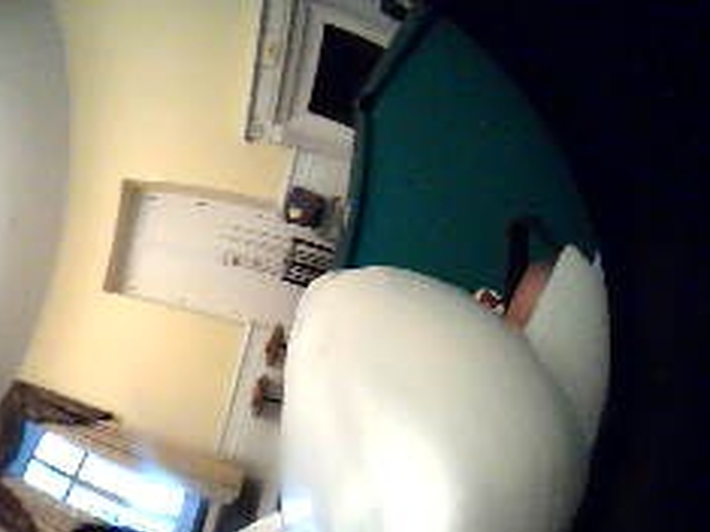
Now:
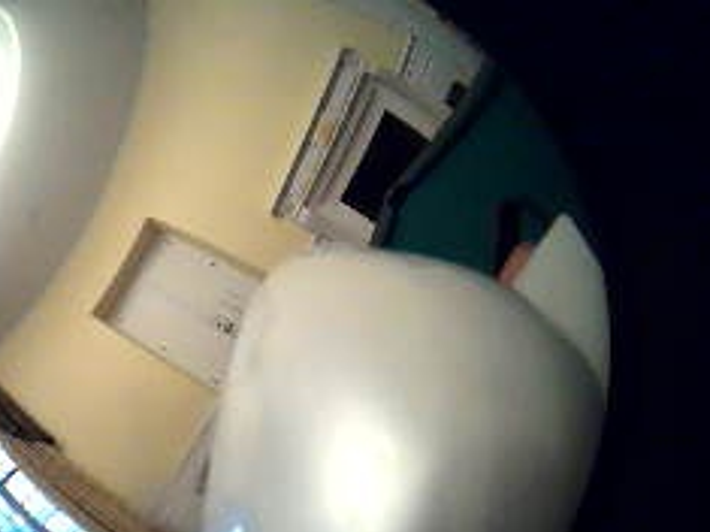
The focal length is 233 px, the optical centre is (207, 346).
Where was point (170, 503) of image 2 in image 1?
[234, 433]
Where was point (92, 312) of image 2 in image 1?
[102, 288]
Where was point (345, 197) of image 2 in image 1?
[313, 106]
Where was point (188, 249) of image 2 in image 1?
[173, 197]
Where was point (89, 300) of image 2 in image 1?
[96, 277]
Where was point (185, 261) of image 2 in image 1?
[175, 209]
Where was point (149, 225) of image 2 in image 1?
[127, 186]
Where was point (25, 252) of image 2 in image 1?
[18, 257]
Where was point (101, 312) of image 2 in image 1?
[111, 285]
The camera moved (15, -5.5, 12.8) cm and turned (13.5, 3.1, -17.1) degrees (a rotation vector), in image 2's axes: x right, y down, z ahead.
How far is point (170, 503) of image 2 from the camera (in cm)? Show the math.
Match in image 1: (234, 433)
Lens distortion: too large to triangulate
Estimated depth ≈ 208.3 cm
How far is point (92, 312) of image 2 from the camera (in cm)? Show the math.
Match in image 1: (102, 288)
Lens distortion: too large to triangulate
Estimated depth ≈ 279.8 cm
